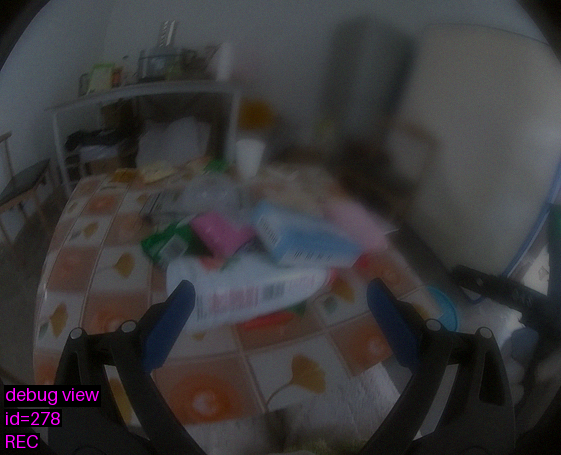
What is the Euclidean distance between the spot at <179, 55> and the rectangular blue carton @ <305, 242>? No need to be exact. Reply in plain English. It's about 1158 mm.
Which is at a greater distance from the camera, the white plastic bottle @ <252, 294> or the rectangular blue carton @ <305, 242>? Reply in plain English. That would be the rectangular blue carton.
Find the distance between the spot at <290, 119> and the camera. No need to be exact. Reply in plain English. Estimated at 2149 mm.
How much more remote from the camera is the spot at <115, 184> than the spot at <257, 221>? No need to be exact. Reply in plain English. 186 mm, approximately.
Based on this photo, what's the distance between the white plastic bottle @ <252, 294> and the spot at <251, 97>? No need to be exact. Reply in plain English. About 2223 mm, straight-line.
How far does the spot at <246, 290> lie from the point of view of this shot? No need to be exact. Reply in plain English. Close to 164 mm.
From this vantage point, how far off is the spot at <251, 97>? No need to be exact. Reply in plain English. 1918 mm, roughly.
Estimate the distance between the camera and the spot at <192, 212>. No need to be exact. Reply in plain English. Estimated at 336 mm.
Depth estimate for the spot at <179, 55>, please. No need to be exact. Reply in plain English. Depth: 749 mm.
